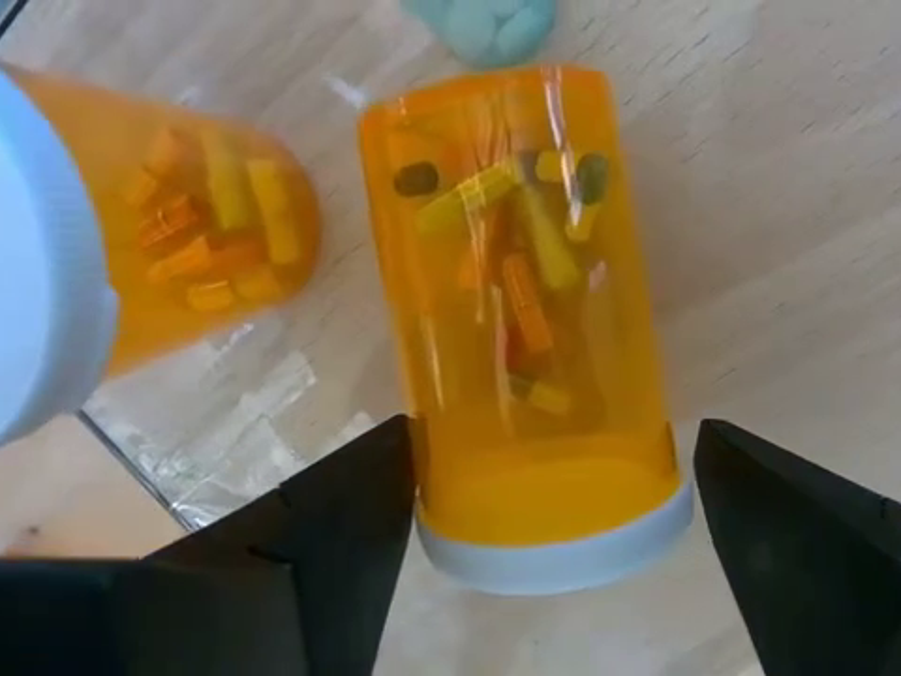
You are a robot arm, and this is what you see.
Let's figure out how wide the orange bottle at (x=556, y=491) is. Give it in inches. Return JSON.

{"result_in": 1.7}

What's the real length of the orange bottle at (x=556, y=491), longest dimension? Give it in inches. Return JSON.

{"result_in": 3.0}

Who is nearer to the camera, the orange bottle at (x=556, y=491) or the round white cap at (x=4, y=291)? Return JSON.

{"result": "round white cap"}

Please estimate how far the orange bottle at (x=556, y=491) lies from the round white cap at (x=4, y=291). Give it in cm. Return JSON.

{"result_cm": 6.9}

